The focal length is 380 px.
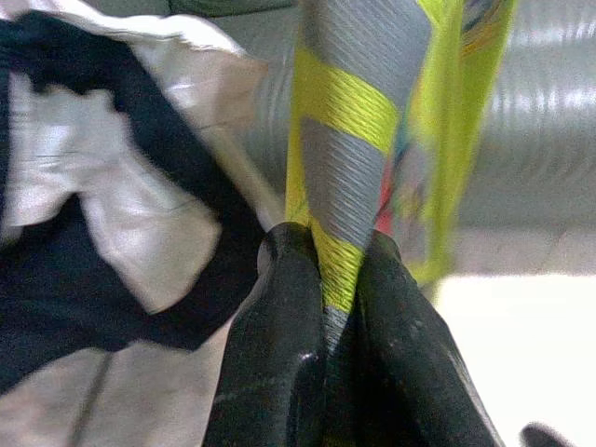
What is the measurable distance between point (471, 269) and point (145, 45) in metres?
0.78

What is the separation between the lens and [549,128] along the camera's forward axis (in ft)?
1.80

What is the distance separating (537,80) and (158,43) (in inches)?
21.43

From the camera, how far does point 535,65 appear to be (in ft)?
1.86

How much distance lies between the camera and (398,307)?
6.0cm

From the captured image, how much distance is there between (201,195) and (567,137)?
538 millimetres

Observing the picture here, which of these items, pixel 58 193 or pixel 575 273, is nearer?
pixel 58 193

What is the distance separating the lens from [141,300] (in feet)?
1.20

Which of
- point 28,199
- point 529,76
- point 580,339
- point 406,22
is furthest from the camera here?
point 580,339

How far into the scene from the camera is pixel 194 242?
34.2 centimetres

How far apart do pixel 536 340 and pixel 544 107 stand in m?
0.44

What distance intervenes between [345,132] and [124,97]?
255 mm

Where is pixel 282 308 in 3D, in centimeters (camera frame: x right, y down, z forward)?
(-0.3, 1.4, 5.9)

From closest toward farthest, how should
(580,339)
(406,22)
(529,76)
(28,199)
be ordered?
(406,22) < (28,199) < (529,76) < (580,339)

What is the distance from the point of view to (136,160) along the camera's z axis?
29.4 cm

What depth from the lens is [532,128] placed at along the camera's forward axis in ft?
1.81

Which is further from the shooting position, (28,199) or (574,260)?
(574,260)

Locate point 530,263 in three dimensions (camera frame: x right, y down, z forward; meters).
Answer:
(0.499, 0.091, 0.812)

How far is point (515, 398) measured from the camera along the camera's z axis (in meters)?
0.67

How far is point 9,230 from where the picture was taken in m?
0.26

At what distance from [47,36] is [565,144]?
0.64 m

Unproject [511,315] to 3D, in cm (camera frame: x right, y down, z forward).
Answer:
(42.7, 18.9, 75.6)

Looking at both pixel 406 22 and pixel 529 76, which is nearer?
pixel 406 22
